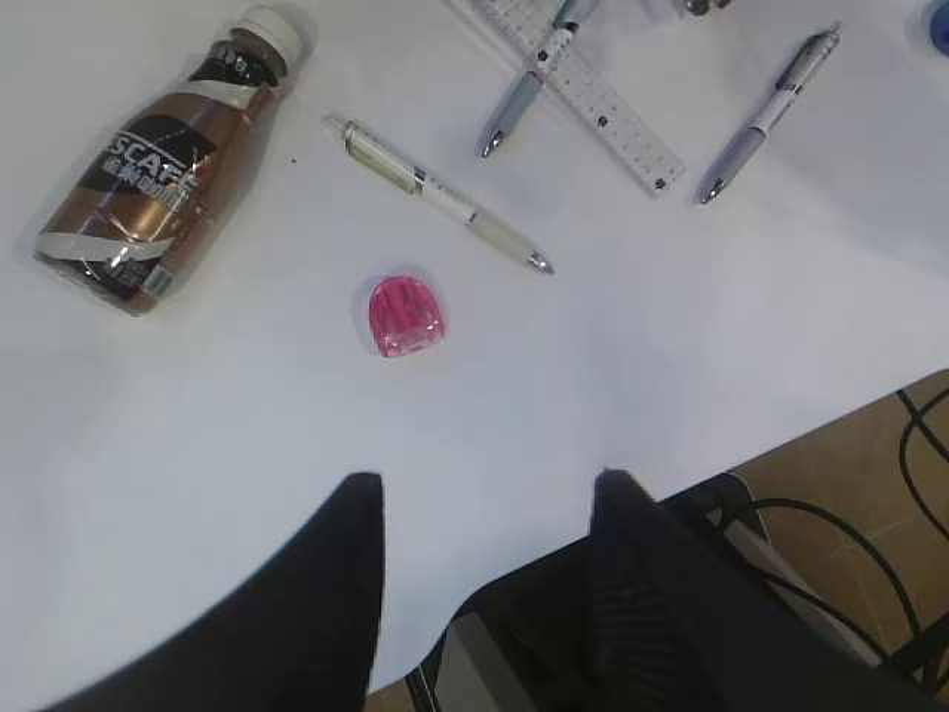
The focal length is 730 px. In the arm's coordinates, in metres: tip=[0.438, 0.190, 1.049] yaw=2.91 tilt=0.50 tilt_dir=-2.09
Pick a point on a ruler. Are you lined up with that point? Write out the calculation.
Ruler: pixel (565, 73)
Spot straight below the gripper: (402, 443)
Offset right in the image ≈ 0.089 m
Offset up in the image ≈ 0.211 m
Image right, in the arm's axes = (cos(yaw), sin(yaw)) = (cos(2.91), sin(2.91)) = (-0.973, 0.230)
Image up, in the arm's axes = (-sin(yaw), cos(yaw)) = (-0.230, -0.973)
Move = offset right · image right + offset up · image up = 0.089 · (-0.973, 0.230) + 0.211 · (-0.230, -0.973) = (-0.135, -0.185) m
Target = tip + move = (0.438, 0.190) + (-0.135, -0.185) = (0.303, 0.005) m
Length of the move = √((-0.135)² + (-0.185)²) = 0.229 m
Lined up (within 0.02 m)? 0.229 ≥ 0.02, so no
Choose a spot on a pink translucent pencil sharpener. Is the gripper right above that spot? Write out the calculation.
Pink translucent pencil sharpener: pixel (407, 322)
Spot straight below the gripper: (402, 443)
Offset right in the image ≈ 0.000 m
Offset up in the image ≈ 0.064 m
Image right, in the arm's axes = (cos(yaw), sin(yaw)) = (cos(2.91), sin(2.91)) = (-0.973, 0.230)
Image up, in the arm's axes = (-sin(yaw), cos(yaw)) = (-0.230, -0.973)
Move = offset right · image right + offset up · image up = 0.000 · (-0.973, 0.230) + 0.064 · (-0.230, -0.973) = (-0.015, -0.062) m
Target = tip + move = (0.438, 0.190) + (-0.015, -0.062) = (0.423, 0.128) m
Length of the move = √((-0.015)² + (-0.062)²) = 0.064 m
Lined up (within 0.02 m)? 0.064 ≥ 0.02, so no
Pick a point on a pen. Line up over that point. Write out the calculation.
Pen: pixel (377, 155)
Spot straight below the gripper: (402, 443)
Offset right in the image ≈ -0.017 m
Offset up in the image ≈ 0.156 m
Image right, in the arm's axes = (cos(yaw), sin(yaw)) = (cos(2.91), sin(2.91)) = (-0.973, 0.230)
Image up, in the arm's axes = (-sin(yaw), cos(yaw)) = (-0.230, -0.973)
Move = offset right · image right + offset up · image up = -0.017 · (-0.973, 0.230) + 0.156 · (-0.230, -0.973) = (-0.019, -0.156) m
Target = tip + move = (0.438, 0.190) + (-0.019, -0.156) = (0.419, 0.034) m
Length of the move = √((-0.019)² + (-0.156)²) = 0.157 m
Lined up to begin with (within 0.02 m)? 0.157 ≥ 0.02, so no
